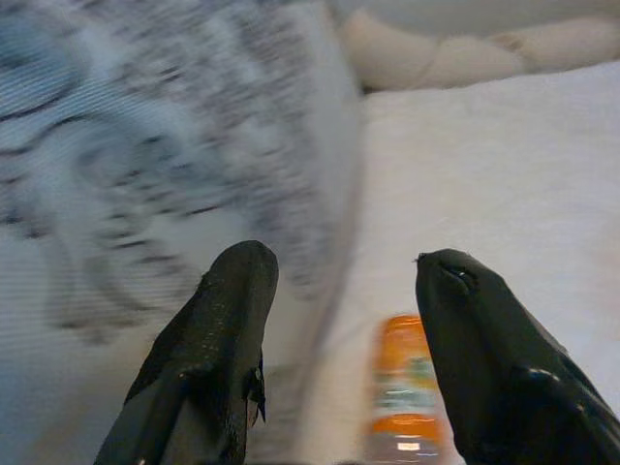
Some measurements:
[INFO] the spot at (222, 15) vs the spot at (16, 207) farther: the spot at (222, 15)
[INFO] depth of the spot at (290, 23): 0.40 m
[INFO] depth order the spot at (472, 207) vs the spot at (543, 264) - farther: the spot at (472, 207)
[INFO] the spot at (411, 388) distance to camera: 0.28 m
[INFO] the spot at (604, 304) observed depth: 0.37 m
